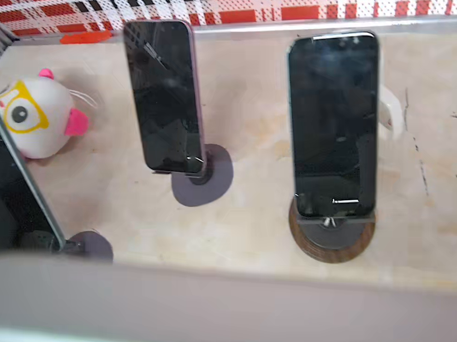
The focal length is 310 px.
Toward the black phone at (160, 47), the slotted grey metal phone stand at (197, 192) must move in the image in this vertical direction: up.
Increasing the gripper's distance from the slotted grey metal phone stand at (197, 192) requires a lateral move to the right.
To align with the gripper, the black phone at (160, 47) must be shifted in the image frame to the right.
